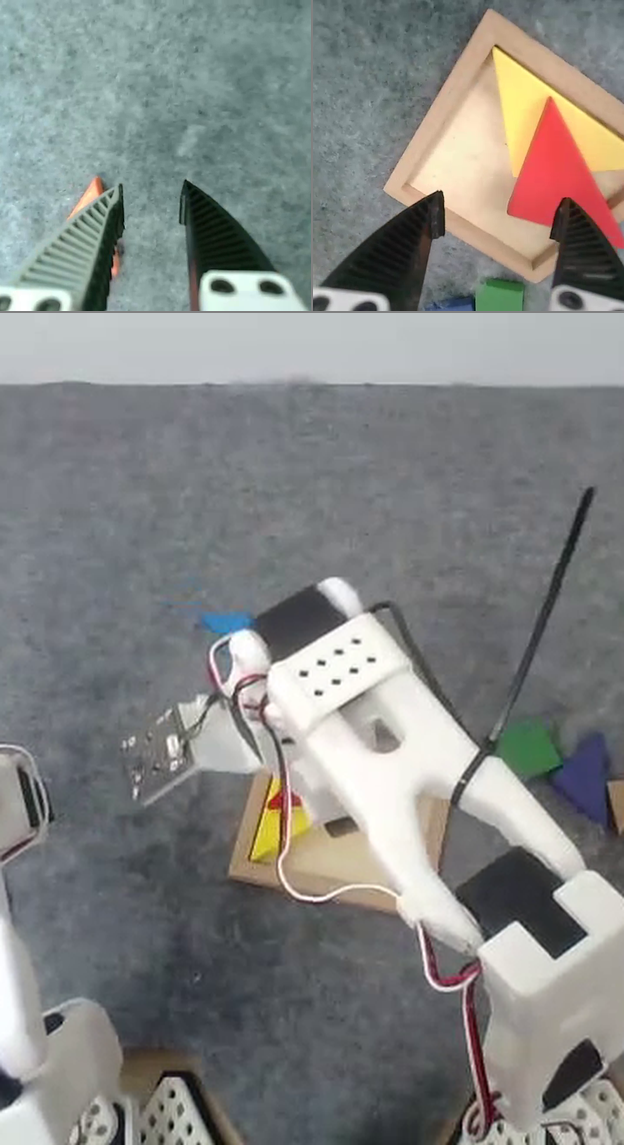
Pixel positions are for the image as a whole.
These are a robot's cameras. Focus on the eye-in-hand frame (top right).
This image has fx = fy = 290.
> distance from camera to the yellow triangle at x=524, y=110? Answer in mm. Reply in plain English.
Around 143 mm.
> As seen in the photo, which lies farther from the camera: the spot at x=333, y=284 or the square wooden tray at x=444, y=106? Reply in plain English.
Looks like the square wooden tray at x=444, y=106.
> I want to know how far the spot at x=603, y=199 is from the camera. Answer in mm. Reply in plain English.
Around 150 mm.
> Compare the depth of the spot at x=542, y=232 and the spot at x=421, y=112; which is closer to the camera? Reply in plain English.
That would be the spot at x=421, y=112.
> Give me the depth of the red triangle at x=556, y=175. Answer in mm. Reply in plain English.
Close to 150 mm.
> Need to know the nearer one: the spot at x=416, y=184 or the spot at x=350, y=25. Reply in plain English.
The nearer one is the spot at x=350, y=25.
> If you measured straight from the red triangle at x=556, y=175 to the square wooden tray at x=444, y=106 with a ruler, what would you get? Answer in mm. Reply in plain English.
That's roughly 67 mm.
